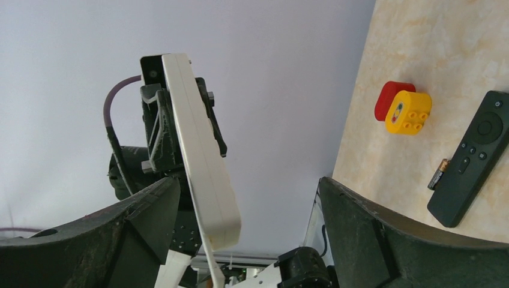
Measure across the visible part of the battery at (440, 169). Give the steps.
Actual size ≈ 4.3 cm
Opposite edges: (430, 189), (447, 159)
Size in the image = sqrt((447 - 430)^2 + (189 - 159)^2) = 34 px
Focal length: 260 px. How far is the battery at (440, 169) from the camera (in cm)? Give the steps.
Depth = focal length * actual size / size in the image = 260 * 4.3 / 34 = 32.9 cm
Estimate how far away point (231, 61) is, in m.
0.594
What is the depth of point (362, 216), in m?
0.091
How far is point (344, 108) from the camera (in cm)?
64.7
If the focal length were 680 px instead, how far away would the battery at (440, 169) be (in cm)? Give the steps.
Depth = focal length * actual size / size in the image = 680 * 4.3 / 34 = 86.0 cm
